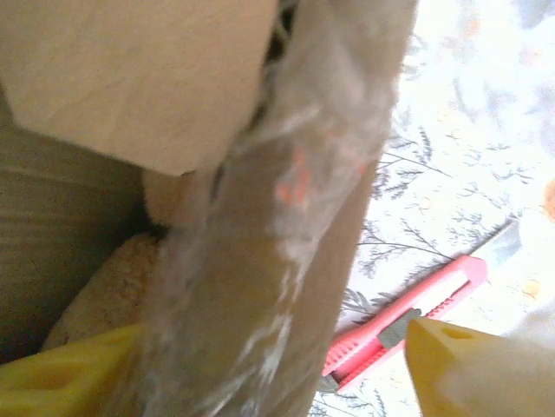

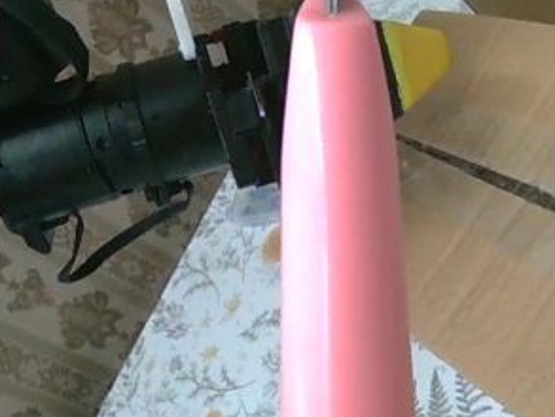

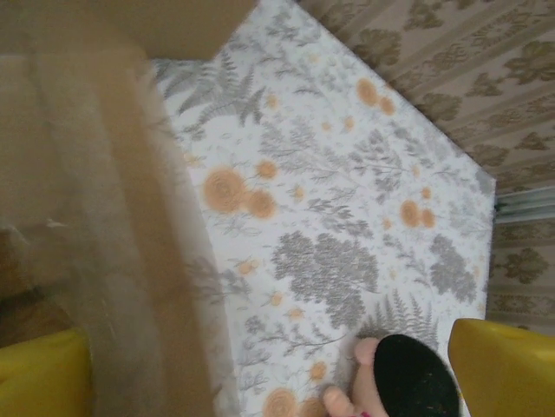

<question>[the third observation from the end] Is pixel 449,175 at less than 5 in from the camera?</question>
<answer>No</answer>
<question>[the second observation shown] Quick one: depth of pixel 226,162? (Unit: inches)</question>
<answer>13.3 in</answer>
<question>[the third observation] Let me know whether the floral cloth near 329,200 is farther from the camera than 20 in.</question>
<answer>No</answer>
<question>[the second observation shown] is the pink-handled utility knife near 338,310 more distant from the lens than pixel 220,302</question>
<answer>No</answer>
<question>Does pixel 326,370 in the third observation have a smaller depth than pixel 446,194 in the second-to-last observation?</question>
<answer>No</answer>
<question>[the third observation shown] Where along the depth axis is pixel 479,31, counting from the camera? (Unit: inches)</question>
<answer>15.9 in</answer>
